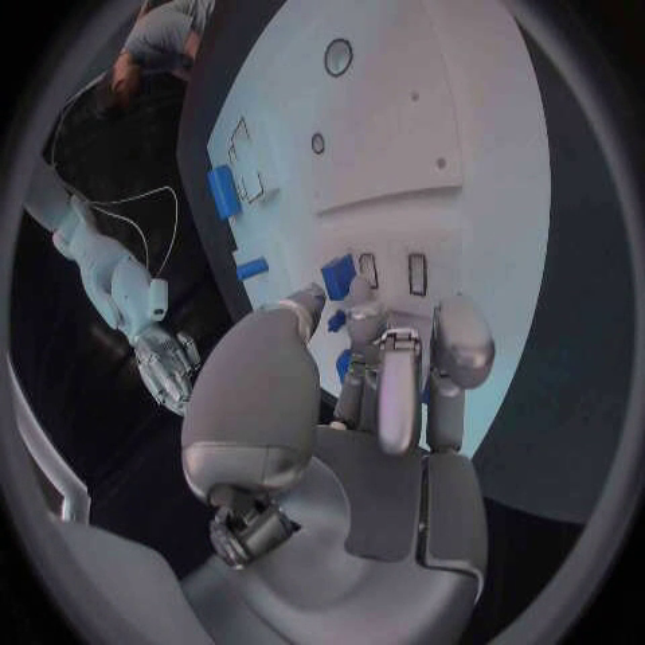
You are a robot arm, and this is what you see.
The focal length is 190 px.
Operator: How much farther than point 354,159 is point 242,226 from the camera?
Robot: Around 5.9 inches deeper.
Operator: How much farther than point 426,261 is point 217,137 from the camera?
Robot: Around 3.3 inches deeper.
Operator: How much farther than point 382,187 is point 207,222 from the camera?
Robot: Around 10.8 inches deeper.
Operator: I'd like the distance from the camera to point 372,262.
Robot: Roughly 5.1 inches.
